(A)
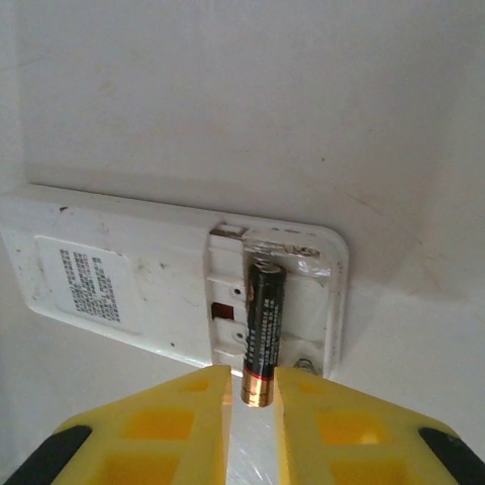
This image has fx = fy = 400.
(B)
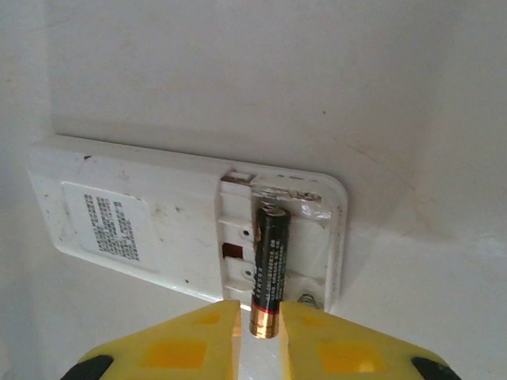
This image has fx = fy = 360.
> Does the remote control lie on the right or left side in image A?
left
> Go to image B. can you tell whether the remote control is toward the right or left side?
left
